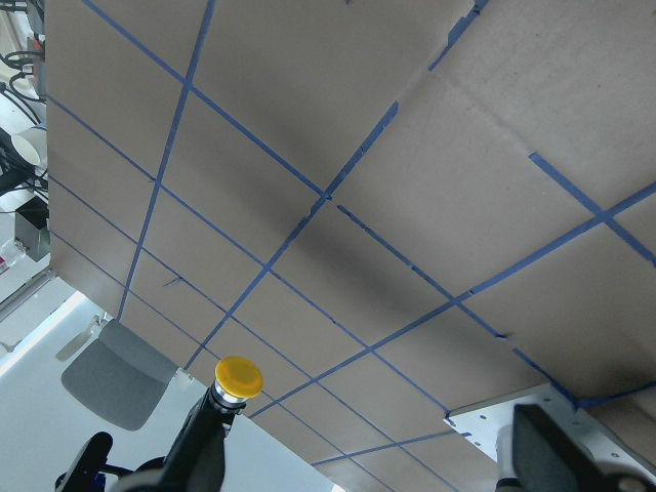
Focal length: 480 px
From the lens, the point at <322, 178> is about 0.644 meters away.
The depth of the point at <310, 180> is 0.658 meters.
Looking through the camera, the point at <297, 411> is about 1.210 meters away.
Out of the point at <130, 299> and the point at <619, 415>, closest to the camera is the point at <619, 415>.
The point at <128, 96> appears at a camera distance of 0.704 meters.
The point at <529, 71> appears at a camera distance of 0.439 meters.
